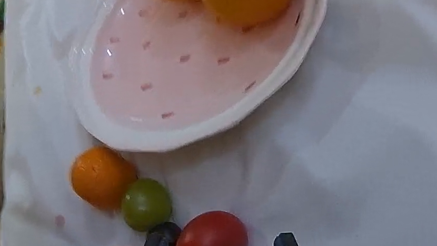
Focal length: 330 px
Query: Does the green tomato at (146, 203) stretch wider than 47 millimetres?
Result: no
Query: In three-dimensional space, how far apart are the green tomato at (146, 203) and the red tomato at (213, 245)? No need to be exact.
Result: approx. 59 millimetres
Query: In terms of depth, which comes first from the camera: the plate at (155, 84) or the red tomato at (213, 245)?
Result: the red tomato
